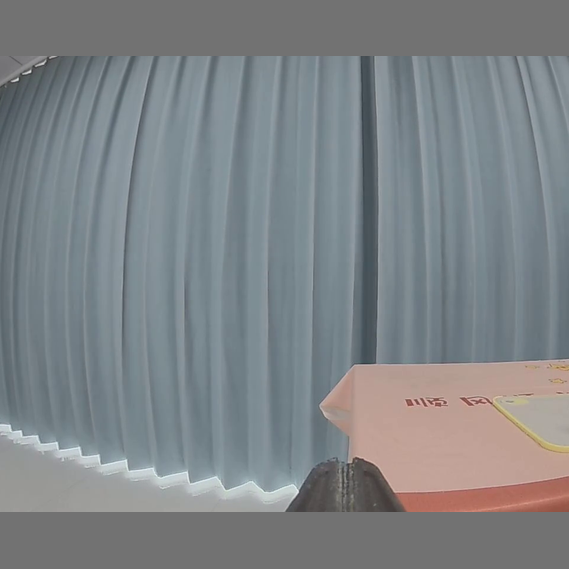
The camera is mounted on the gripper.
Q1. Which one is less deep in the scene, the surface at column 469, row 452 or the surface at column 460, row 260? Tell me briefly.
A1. I'd say the surface at column 469, row 452.

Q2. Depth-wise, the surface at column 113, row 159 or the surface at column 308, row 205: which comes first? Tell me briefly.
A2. The surface at column 308, row 205, by the look of it.

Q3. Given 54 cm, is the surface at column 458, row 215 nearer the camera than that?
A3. no

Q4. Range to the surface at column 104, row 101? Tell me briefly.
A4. 162.4 cm from the camera.

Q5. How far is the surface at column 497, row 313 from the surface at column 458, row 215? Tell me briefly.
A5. ~45.8 cm

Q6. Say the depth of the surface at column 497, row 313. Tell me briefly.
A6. Maybe 110.9 cm.

